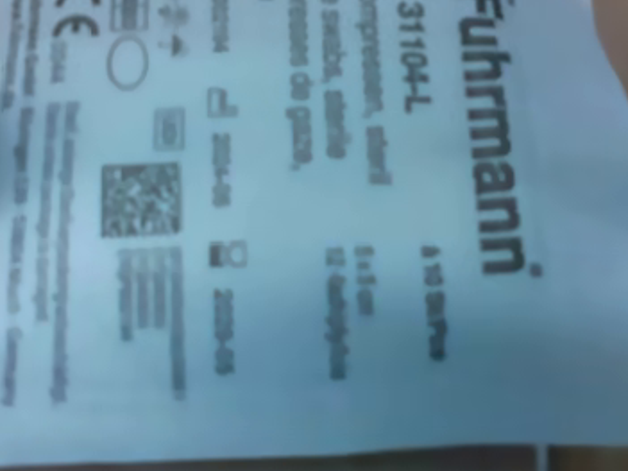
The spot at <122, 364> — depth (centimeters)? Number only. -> 11.2
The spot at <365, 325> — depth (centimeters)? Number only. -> 11.3
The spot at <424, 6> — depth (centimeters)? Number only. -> 12.6
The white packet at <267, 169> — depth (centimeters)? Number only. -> 11.7
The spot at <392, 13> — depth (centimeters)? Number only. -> 12.5
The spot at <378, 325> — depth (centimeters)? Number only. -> 11.3
